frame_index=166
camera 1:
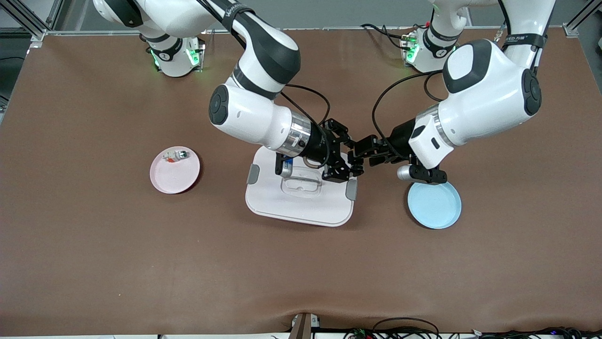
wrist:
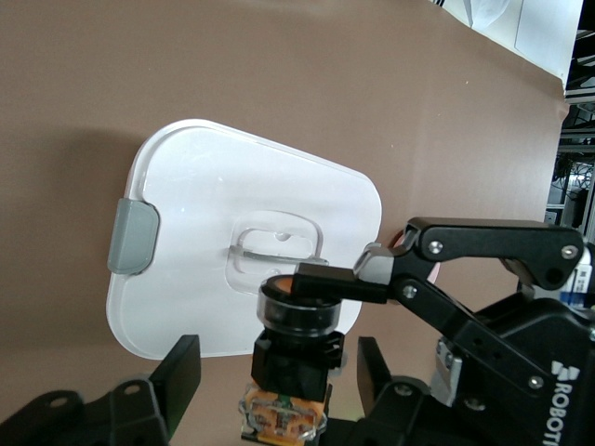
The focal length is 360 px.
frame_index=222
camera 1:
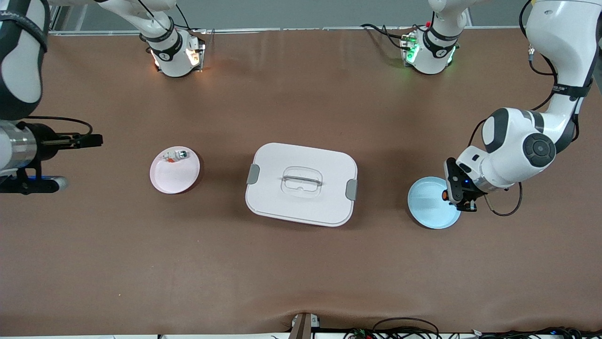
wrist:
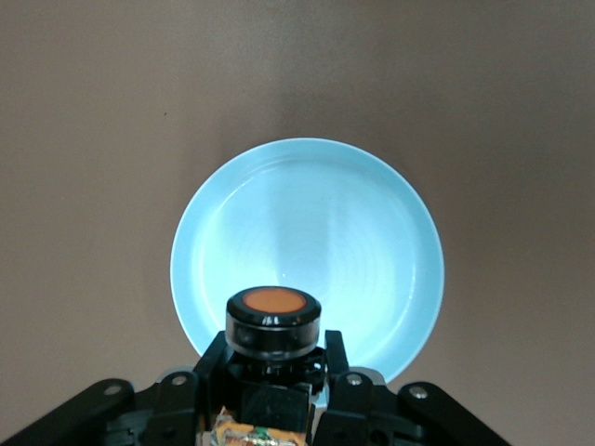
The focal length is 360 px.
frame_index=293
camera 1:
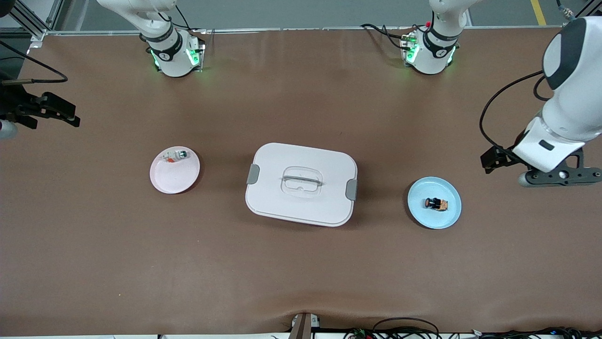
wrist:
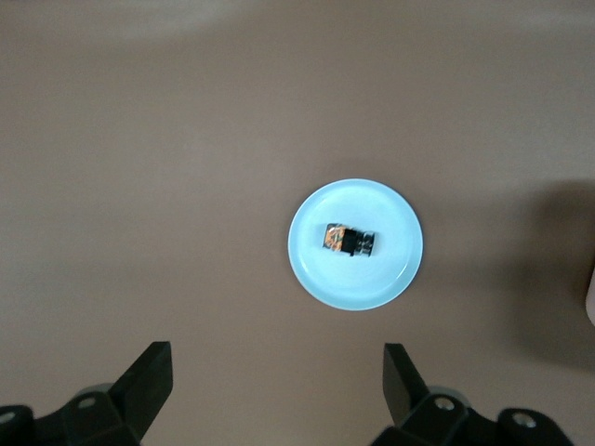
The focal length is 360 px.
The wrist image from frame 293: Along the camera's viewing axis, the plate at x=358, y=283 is five hundred twenty-four millimetres out.
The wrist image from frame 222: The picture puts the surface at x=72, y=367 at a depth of two hundred seventy-seven millimetres.
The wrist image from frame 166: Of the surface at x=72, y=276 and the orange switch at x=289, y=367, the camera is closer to the orange switch at x=289, y=367.
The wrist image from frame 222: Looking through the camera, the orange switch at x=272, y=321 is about one hundred twenty-two millimetres away.
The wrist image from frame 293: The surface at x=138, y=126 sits five hundred fifty-one millimetres from the camera.
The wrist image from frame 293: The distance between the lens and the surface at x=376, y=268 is five hundred eighteen millimetres.
